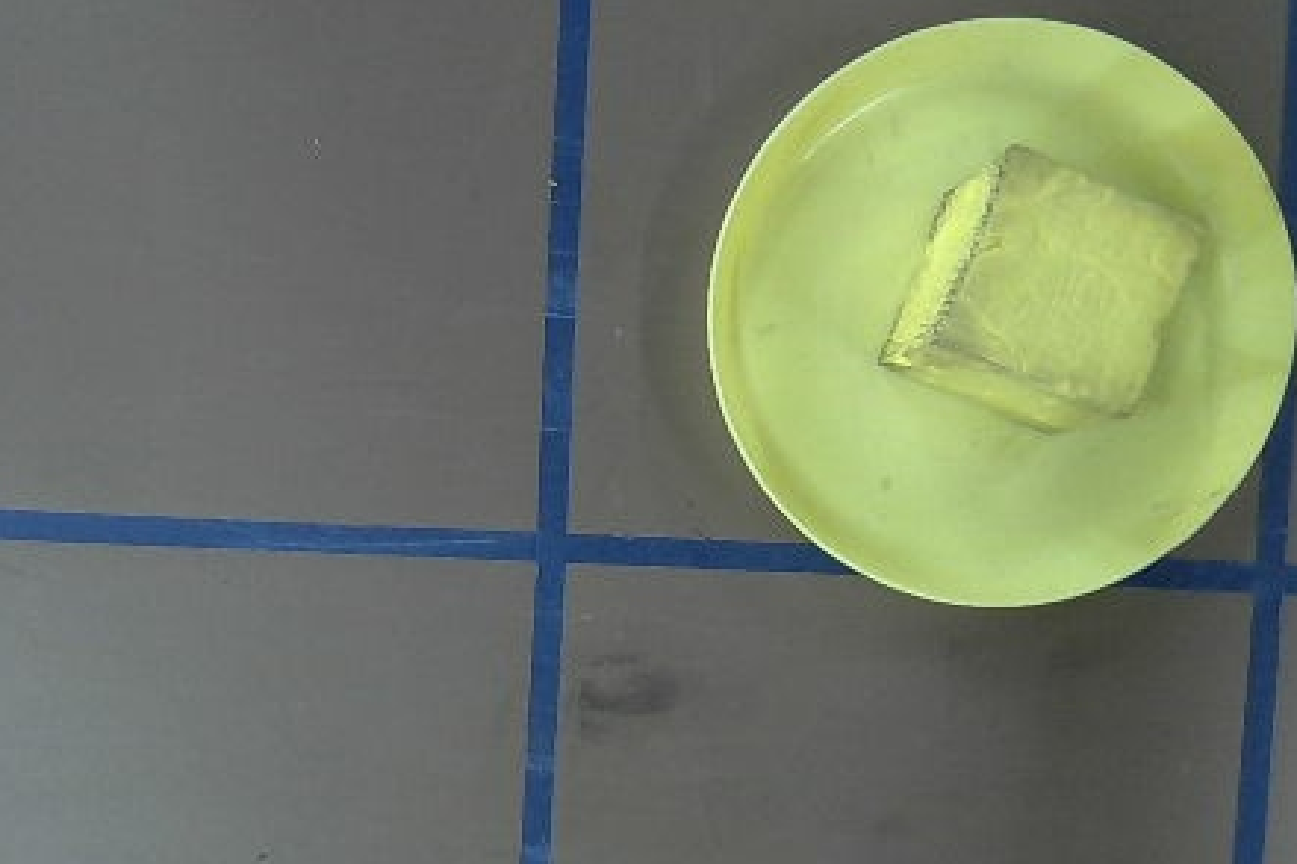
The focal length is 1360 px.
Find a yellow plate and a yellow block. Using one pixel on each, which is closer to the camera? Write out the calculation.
Yellow plate: pixel (823, 370), depth: about 44.8 cm
Yellow block: pixel (1047, 281), depth: about 38.3 cm
Comparison: 38.3 < 44.8
Closer to the camera: yellow block
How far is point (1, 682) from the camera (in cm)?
46.3
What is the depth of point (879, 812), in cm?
45.8
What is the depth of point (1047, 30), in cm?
42.5
